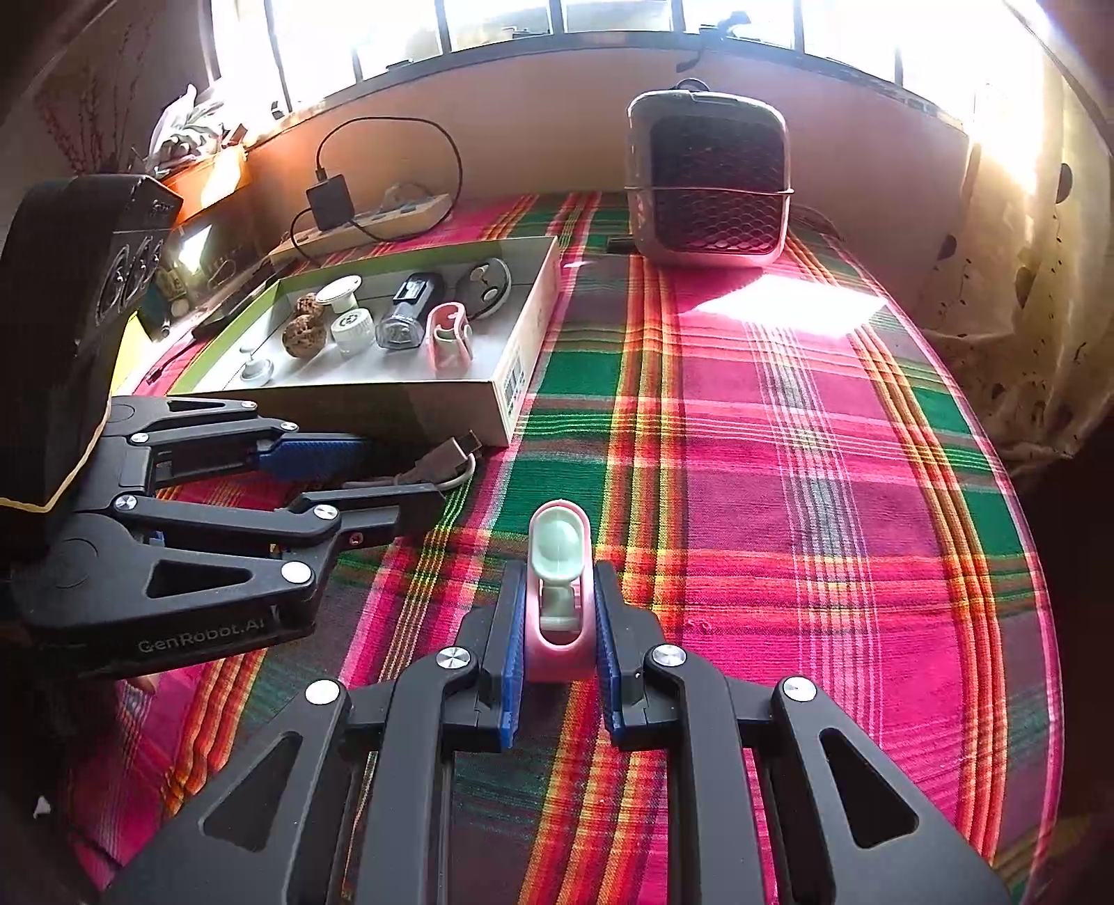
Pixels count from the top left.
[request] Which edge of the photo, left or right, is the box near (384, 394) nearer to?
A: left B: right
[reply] A
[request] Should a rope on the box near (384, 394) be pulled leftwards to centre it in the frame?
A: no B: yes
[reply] A
